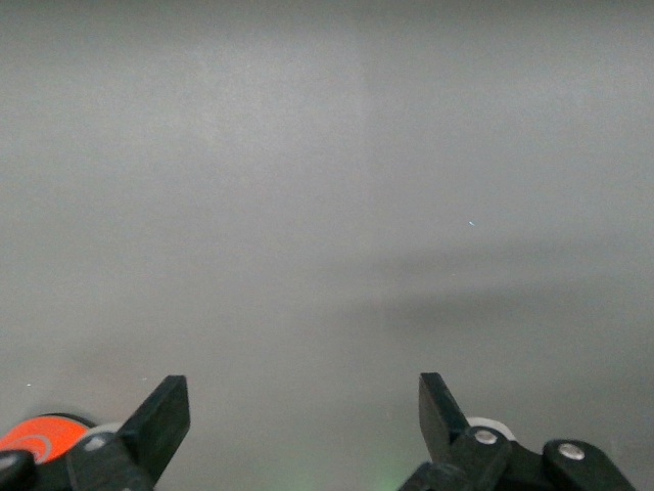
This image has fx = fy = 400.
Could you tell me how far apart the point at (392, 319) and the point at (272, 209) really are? approximately 239 mm
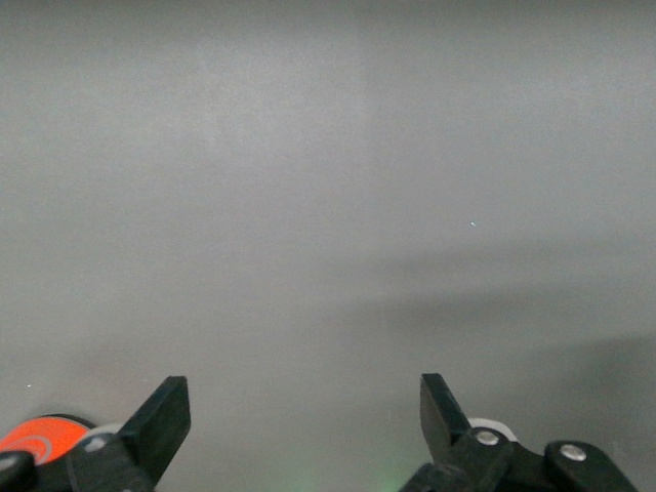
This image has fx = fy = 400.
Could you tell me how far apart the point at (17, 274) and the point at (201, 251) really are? approximately 276 mm
